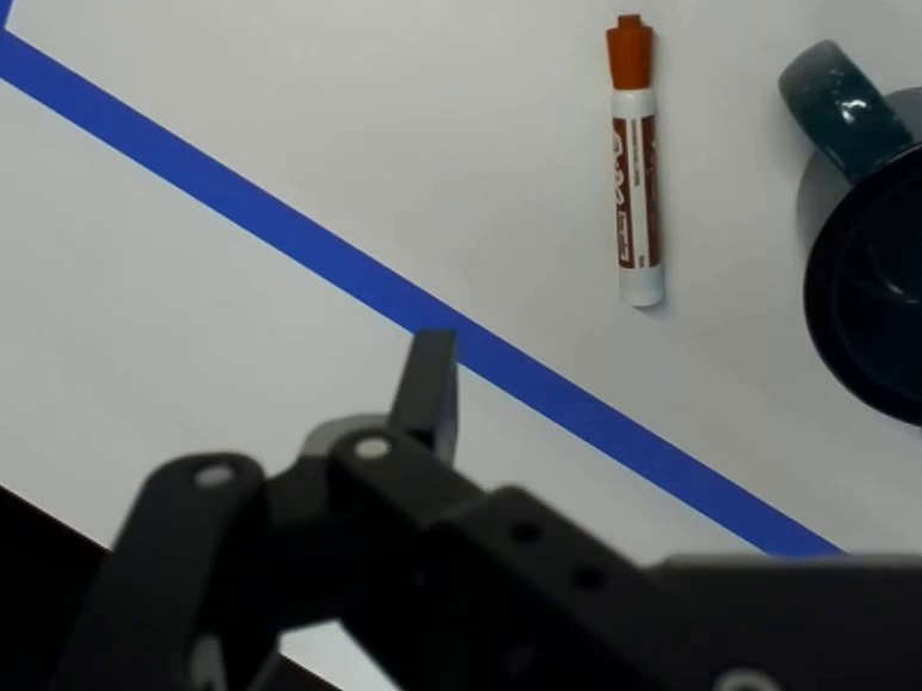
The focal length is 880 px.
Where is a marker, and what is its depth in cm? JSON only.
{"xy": [637, 218], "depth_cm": 36.3}
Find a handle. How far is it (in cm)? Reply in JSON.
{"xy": [856, 130], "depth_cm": 27.2}
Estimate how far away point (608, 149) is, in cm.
37.1
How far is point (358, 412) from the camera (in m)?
0.45
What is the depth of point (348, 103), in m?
0.39
